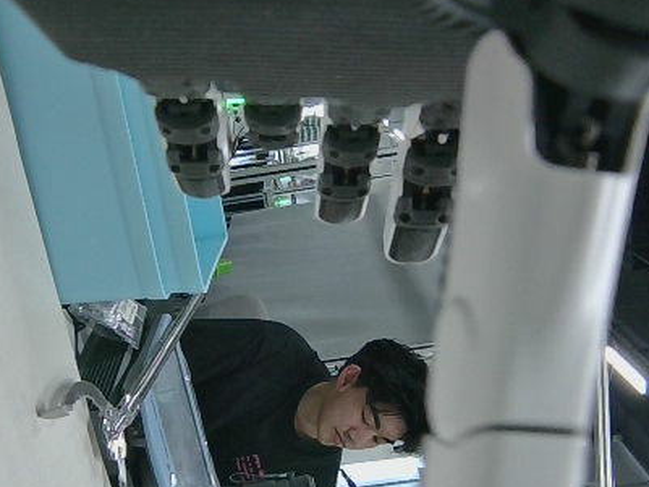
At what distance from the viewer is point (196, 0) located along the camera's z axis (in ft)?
0.261

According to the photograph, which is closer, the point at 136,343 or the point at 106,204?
the point at 106,204

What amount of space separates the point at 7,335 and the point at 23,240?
0.086 m

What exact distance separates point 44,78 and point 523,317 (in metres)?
0.543

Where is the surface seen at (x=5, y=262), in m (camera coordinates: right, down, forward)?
(-0.222, 0.013, 0.508)

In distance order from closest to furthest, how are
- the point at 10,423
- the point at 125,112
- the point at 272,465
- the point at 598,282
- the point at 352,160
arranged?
the point at 598,282 → the point at 352,160 → the point at 10,423 → the point at 125,112 → the point at 272,465

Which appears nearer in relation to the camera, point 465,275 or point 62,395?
point 465,275

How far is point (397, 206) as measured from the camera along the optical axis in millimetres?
192

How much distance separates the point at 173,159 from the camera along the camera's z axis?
0.620ft

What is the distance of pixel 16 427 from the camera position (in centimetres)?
48.3

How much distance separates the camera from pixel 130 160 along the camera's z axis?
1.876ft

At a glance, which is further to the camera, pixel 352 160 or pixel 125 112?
pixel 125 112

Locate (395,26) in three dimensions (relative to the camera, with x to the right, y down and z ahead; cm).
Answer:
(0.8, -2.4, 8.3)

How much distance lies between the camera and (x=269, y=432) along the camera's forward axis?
156.2 centimetres

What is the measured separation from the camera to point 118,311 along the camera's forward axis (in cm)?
85.2

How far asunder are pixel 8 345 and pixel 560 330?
0.476 metres

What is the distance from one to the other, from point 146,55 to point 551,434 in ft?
0.215

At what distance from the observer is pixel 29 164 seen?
573 mm

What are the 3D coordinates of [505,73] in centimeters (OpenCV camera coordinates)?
(1.9, -1.8, 8.0)

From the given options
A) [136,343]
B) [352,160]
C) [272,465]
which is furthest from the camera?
[272,465]

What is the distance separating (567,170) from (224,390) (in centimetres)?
151.4

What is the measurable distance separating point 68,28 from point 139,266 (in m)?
0.523

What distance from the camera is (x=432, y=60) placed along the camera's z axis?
0.291 feet
